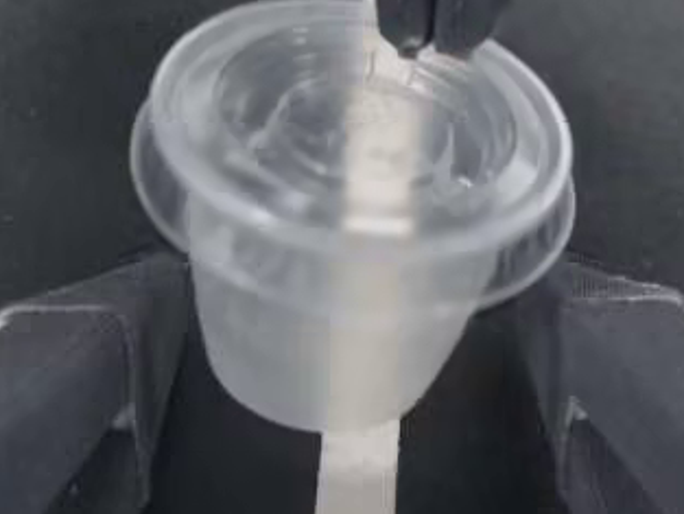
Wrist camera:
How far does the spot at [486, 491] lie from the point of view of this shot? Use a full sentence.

From the look of it, the spot at [486, 491] is 16.1 centimetres from the camera.

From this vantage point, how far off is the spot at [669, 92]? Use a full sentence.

Looking through the camera, the spot at [669, 92] is about 18.6 centimetres away.

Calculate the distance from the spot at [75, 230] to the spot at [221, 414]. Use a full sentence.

The spot at [221, 414] lies at a distance from the spot at [75, 230] of about 3.0 centimetres.

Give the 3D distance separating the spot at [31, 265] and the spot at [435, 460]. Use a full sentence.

A straight line from the spot at [31, 265] to the spot at [435, 460] would be 5.4 centimetres long.

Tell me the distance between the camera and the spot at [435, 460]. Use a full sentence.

The spot at [435, 460] appears at a camera distance of 16.2 centimetres.

